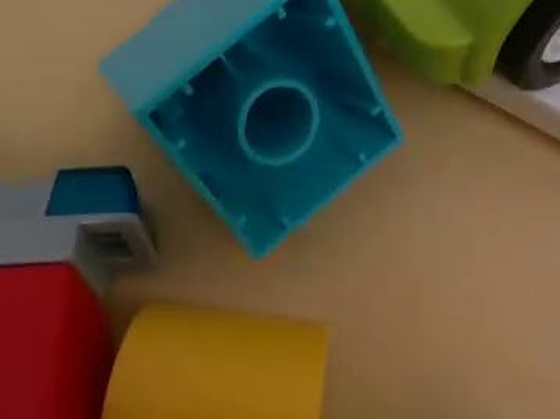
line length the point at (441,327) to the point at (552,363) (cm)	2.0
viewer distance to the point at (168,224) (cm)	11.3
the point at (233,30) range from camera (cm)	8.4
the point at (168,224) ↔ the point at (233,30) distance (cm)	4.2
